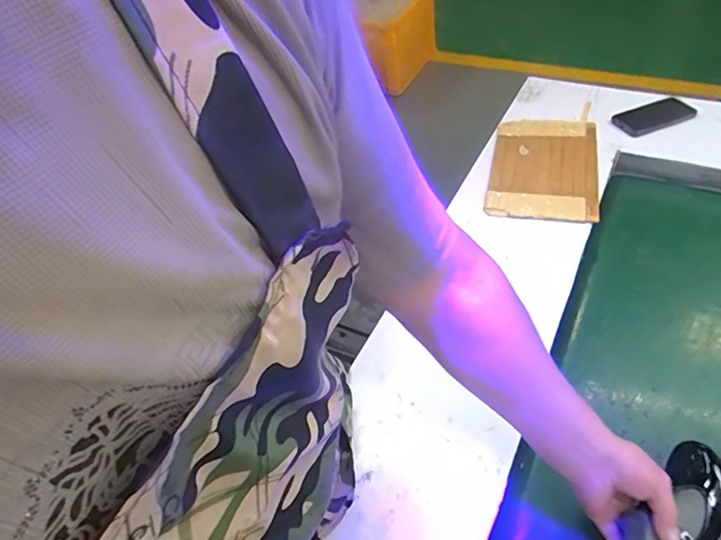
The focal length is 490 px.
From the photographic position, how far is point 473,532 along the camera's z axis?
1.659 feet

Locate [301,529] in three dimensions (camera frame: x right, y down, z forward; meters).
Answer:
(-0.036, 0.168, 0.313)

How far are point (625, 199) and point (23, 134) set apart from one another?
3.346ft

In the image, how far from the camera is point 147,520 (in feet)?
0.66

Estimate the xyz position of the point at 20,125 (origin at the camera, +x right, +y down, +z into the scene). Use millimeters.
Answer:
(-89, -38, 148)

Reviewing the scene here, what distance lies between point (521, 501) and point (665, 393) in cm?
26.5

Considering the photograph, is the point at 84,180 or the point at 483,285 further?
the point at 483,285

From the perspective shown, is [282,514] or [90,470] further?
[282,514]

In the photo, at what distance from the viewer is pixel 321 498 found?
0.33m

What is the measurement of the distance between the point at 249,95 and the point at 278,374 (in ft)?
0.39

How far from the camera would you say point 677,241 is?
79.7 centimetres

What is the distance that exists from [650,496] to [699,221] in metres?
0.61

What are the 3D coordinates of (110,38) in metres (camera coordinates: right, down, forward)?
(-0.074, -0.069, 0.166)

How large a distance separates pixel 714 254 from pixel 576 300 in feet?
0.83

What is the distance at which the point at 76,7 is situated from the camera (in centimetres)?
15.8

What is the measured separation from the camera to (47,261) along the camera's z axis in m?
0.15

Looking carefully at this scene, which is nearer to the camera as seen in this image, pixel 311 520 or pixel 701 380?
pixel 311 520

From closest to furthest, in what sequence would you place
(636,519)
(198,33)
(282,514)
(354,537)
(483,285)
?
(198,33) → (282,514) → (483,285) → (636,519) → (354,537)

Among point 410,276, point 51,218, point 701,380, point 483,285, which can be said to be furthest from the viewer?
point 701,380

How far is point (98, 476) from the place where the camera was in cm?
19.9

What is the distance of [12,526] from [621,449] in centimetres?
47.2

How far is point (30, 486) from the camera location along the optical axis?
175mm

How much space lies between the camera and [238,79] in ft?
0.62
